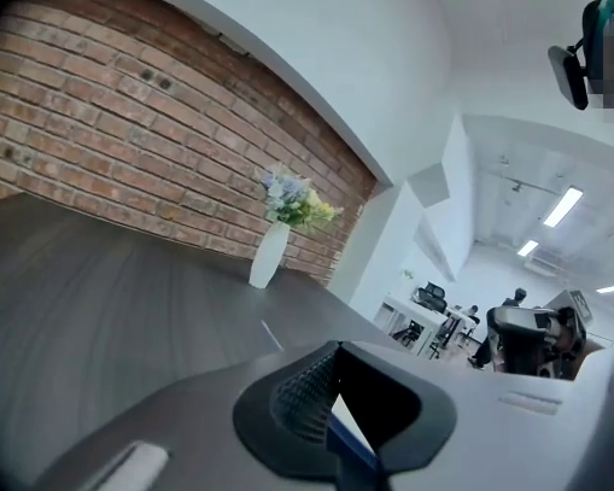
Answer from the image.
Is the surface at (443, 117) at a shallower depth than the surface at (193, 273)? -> nope
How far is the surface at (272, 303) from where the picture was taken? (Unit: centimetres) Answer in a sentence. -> The depth is 47.7 cm.
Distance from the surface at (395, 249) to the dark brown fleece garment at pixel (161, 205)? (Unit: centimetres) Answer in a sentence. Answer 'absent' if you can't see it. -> absent
